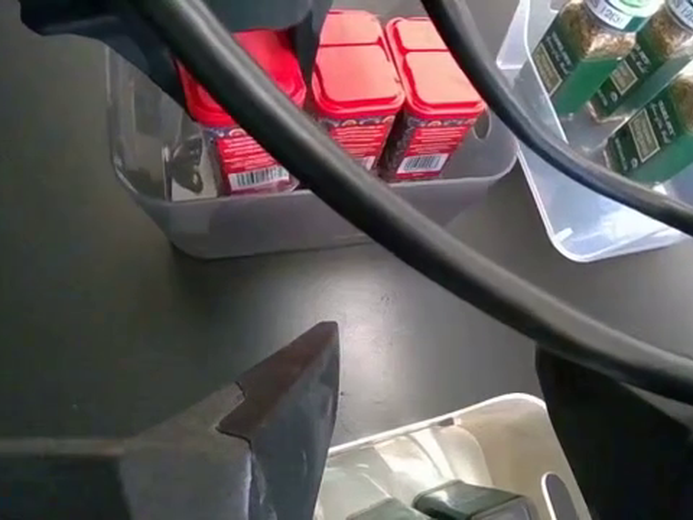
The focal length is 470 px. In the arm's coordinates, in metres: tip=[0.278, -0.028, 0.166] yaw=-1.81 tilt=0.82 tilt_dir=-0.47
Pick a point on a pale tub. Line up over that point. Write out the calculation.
Pale tub: pixel (429, 439)
Spot straight below the gripper: (342, 424)
Offset right in the image ≈ 0.050 m
Offset up in the image ≈ -0.007 m
Image right, in the arm's axes = (cos(yaw), sin(yaw)) = (cos(-1.81), sin(-1.81)) = (-0.237, -0.972)
Image up, in the arm's axes = (-sin(yaw), cos(yaw)) = (0.972, -0.237)
Move = offset right · image right + offset up · image up = 0.050 · (-0.237, -0.972) + (-0.007) · (0.972, -0.237) = (-0.019, -0.047) m
Goal = tip + move = (0.278, -0.028) + (-0.019, -0.047) = (0.259, -0.075) m
Distance to move = √((-0.019)² + (-0.047)²) = 0.051 m
Lined up to begin with (within 0.02 m)? 0.051 ≥ 0.02, so no
